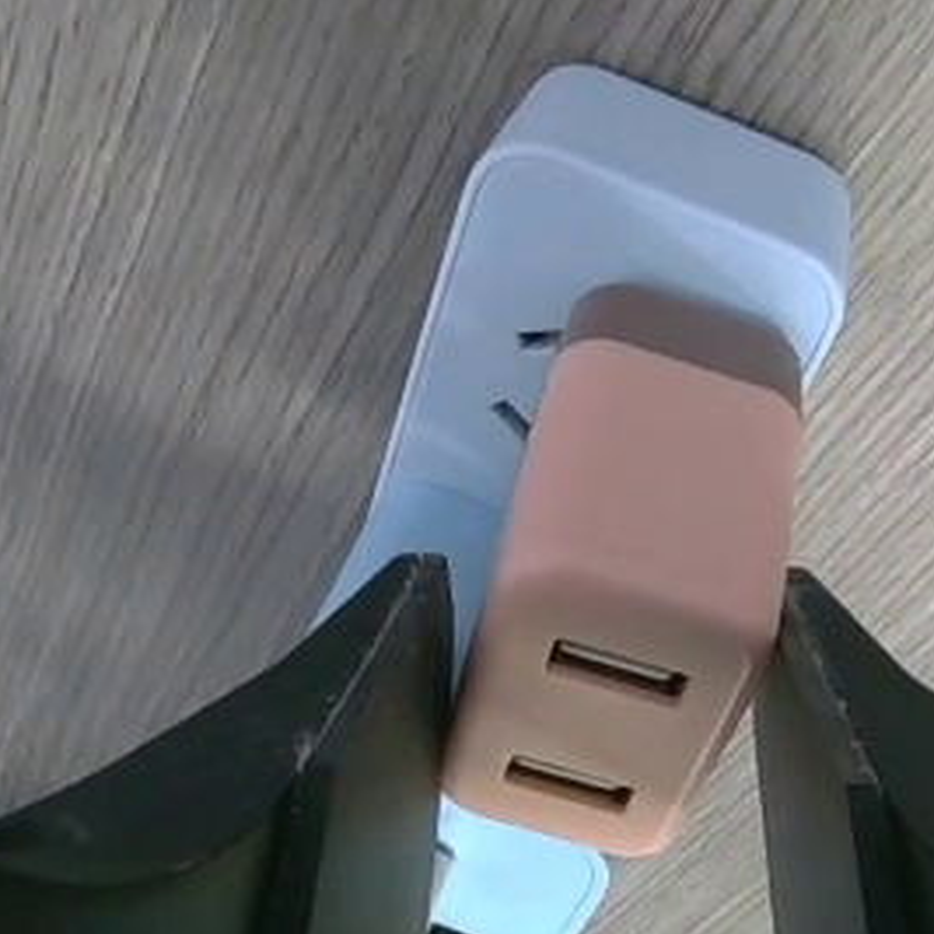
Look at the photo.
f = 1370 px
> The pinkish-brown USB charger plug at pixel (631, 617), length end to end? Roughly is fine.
6 cm
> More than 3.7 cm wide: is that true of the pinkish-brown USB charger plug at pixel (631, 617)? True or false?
False
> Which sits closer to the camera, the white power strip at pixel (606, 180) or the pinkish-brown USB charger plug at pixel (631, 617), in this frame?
The pinkish-brown USB charger plug
